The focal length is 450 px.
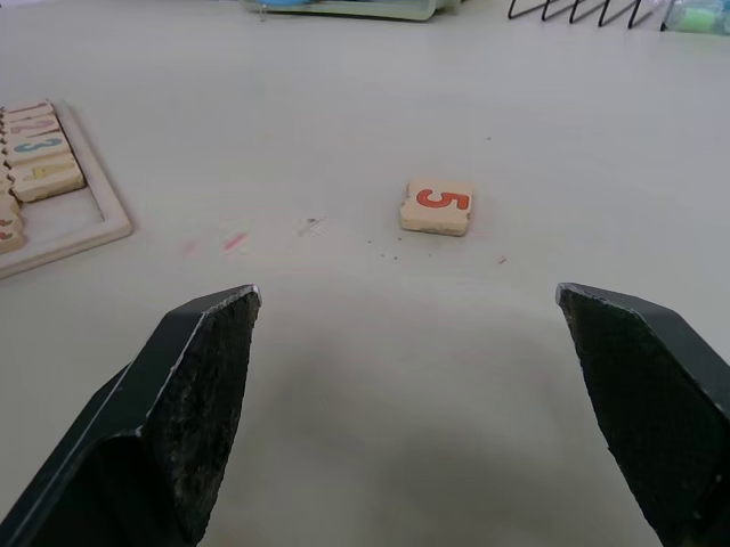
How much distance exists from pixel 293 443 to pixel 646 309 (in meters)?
0.07

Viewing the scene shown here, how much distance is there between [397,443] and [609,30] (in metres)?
0.50

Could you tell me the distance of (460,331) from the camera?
0.13 m

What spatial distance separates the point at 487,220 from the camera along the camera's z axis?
17.2 centimetres

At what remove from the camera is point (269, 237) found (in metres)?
0.17

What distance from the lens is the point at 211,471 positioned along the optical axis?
7.2 centimetres

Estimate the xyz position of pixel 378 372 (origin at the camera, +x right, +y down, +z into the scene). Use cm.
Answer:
(0.3, 2.7, 11.6)

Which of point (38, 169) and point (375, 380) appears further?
point (38, 169)

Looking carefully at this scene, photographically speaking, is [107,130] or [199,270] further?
[107,130]

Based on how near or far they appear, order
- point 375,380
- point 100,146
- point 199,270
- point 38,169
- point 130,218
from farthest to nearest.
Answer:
1. point 100,146
2. point 38,169
3. point 130,218
4. point 199,270
5. point 375,380

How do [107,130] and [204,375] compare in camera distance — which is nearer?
[204,375]

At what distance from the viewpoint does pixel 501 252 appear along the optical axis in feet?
0.51

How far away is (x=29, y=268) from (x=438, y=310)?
0.478ft

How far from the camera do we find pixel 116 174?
217mm

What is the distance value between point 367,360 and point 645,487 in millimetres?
67

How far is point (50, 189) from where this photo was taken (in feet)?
0.65

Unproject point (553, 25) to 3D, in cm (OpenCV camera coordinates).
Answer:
(19.8, -25.6, 46.1)

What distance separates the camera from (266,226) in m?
0.17

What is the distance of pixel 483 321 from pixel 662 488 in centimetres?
6.5

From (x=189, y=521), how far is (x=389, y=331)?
74 mm

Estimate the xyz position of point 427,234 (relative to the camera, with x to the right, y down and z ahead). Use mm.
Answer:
(23, -13, 166)

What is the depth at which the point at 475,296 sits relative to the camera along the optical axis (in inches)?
5.43

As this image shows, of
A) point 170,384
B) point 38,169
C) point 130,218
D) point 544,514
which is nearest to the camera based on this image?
point 170,384
